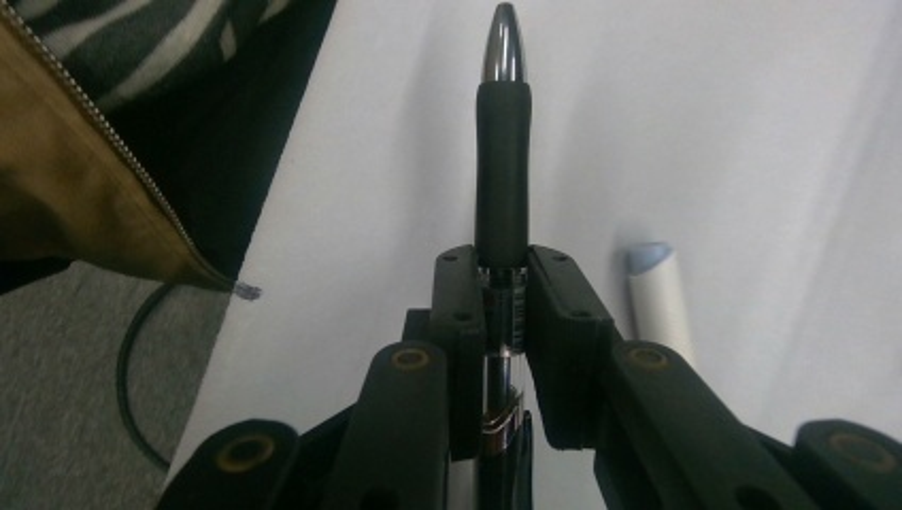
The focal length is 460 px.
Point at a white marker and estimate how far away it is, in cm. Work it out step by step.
Pixel: (656, 304)
Edges: (633, 311), (683, 302)
Apparent size = sqrt((683 - 633)^2 + (311 - 302)^2) = 51 px
True size: about 1.3 cm
Distance = focal length * true size / apparent size = 460 * 1.3 / 51 = 11.7 cm
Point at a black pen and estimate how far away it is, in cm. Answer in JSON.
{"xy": [503, 160], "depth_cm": 9.4}
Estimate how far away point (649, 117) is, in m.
0.13
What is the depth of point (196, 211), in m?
0.22
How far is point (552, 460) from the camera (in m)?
0.13
